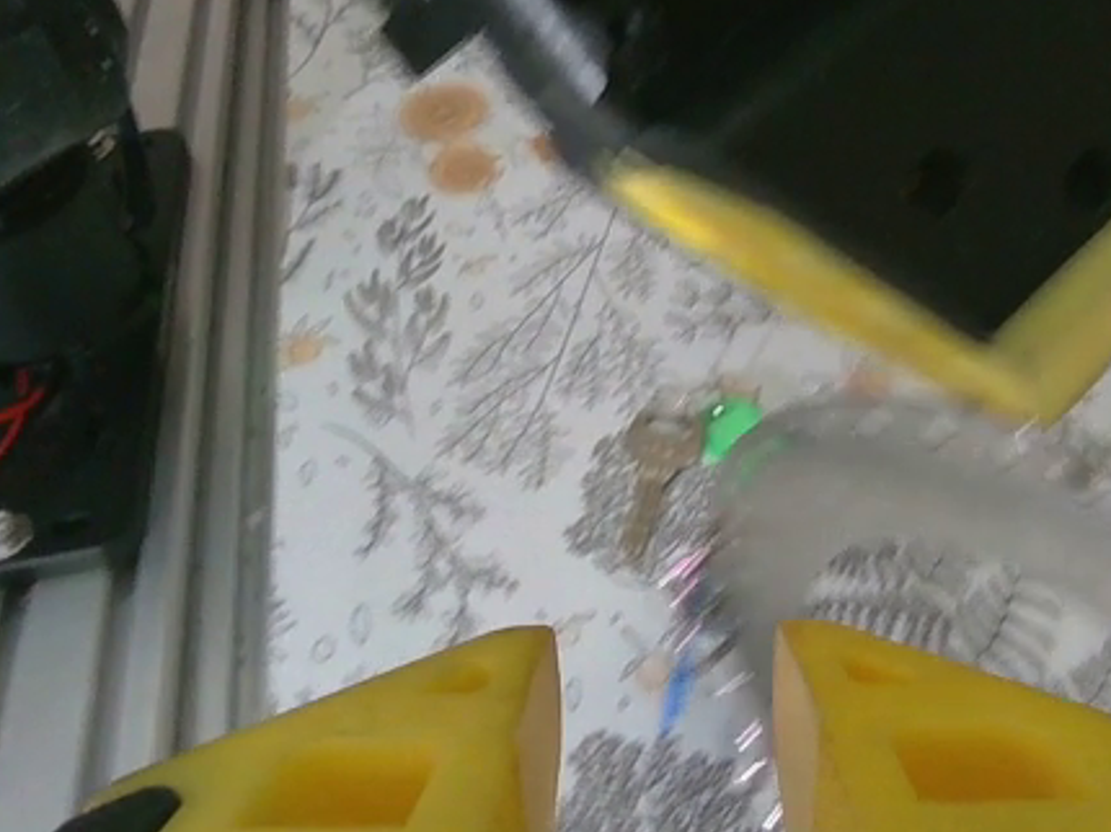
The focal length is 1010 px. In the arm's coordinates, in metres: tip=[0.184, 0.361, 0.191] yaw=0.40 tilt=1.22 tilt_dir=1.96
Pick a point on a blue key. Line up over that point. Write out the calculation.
Blue key: pixel (678, 693)
Going straight down, the gripper lands: below the picture
Offset right in the picture ≈ 0.006 m
Offset up in the picture ≈ 0.071 m
Picture right, in the arm's axes = (cos(yaw), sin(yaw)) = (cos(0.40), sin(0.40)) = (0.921, 0.389)
Picture up, in the arm's axes = (-sin(yaw), cos(yaw)) = (-0.389, 0.921)
Move = offset right × picture right + offset up × picture up = 0.006 × (0.921, 0.389) + 0.071 × (-0.389, 0.921) = (-0.022, 0.068) m
Target = tip + move = (0.184, 0.361) + (-0.022, 0.068) = (0.162, 0.429) m
Length of the move = √((-0.022)² + 0.068²) = 0.071 m
Lined up before moving (within 0.02 m)? 0.071 ≥ 0.02, so no
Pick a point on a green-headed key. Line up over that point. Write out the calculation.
Green-headed key: pixel (727, 427)
Going straight down, the gripper lands: below the picture
Offset right in the picture ≈ 0.025 m
Offset up in the picture ≈ 0.156 m
Picture right, in the arm's axes = (cos(yaw), sin(yaw)) = (cos(0.40), sin(0.40)) = (0.921, 0.389)
Picture up, in the arm's axes = (-sin(yaw), cos(yaw)) = (-0.389, 0.921)
Move = offset right × picture right + offset up × picture up = 0.025 × (0.921, 0.389) + 0.156 × (-0.389, 0.921) = (-0.038, 0.153) m
Target = tip + move = (0.184, 0.361) + (-0.038, 0.153) = (0.146, 0.514) m
Length of the move = √((-0.038)² + 0.153²) = 0.158 m
Lined up before moving (within 0.02 m)? 0.158 ≥ 0.02, so no
